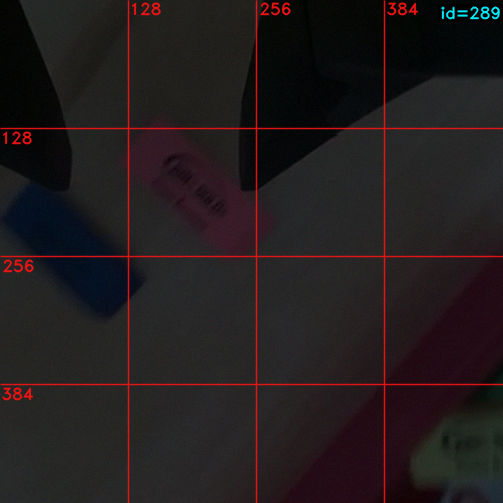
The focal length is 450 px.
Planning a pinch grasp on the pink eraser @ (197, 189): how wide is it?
0.7 inches
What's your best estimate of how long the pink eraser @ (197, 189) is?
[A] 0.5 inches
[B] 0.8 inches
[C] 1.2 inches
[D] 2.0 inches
[D] 2.0 inches
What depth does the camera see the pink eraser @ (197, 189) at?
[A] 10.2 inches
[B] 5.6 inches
[B] 5.6 inches
